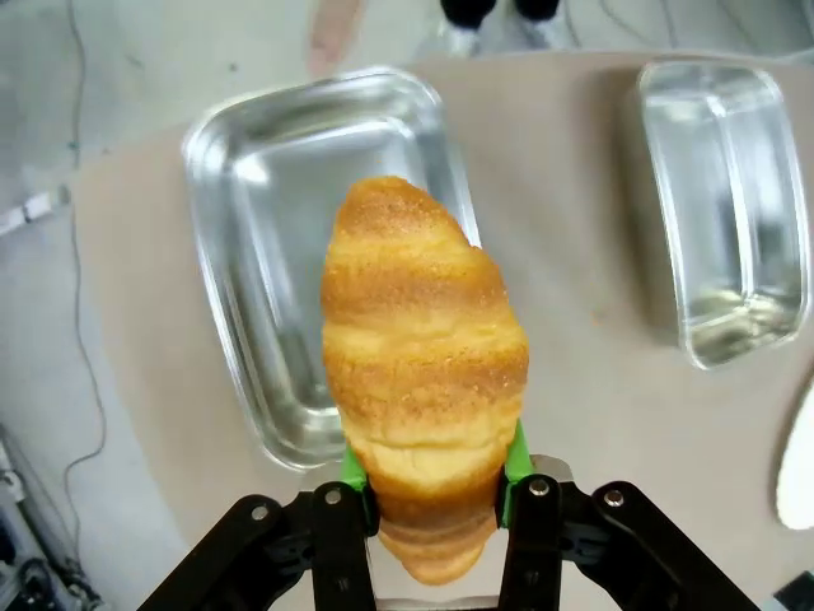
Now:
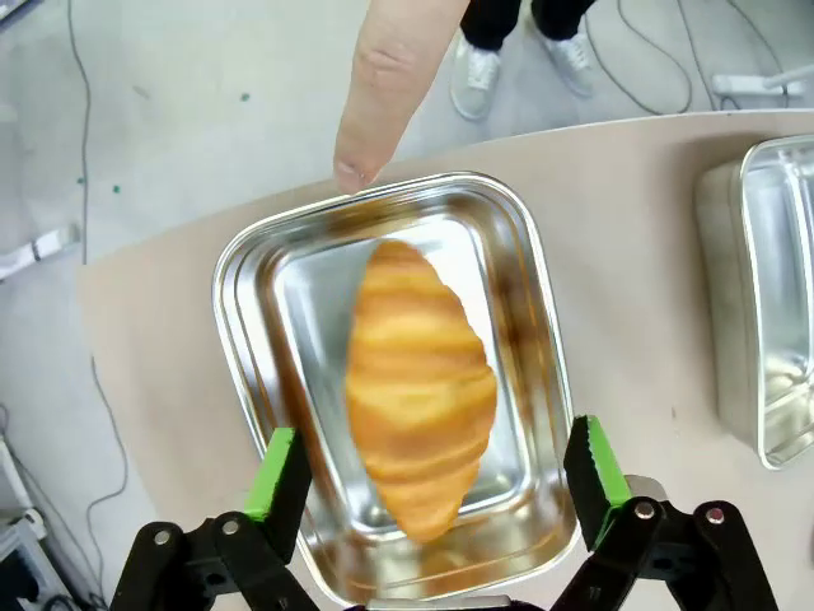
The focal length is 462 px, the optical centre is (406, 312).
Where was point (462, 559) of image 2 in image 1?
hidden
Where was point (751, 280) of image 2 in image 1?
[655, 177]
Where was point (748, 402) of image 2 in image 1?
[667, 298]
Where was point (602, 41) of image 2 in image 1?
[581, 27]
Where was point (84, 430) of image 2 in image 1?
[65, 391]
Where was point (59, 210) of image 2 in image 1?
[49, 173]
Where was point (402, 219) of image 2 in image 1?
[345, 115]
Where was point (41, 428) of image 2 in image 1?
[23, 389]
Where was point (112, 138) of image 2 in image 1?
[104, 104]
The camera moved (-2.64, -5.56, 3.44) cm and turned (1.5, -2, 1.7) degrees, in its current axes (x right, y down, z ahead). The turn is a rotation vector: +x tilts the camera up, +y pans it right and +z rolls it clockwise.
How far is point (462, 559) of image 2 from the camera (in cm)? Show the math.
In image 1: hidden, so can't triangulate
Depth by eye ≈ 20.8 cm
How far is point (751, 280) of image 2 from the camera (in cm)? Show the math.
In image 1: (655, 177)
Lens distortion: too large to triangulate
Depth by eye ≈ 17.8 cm
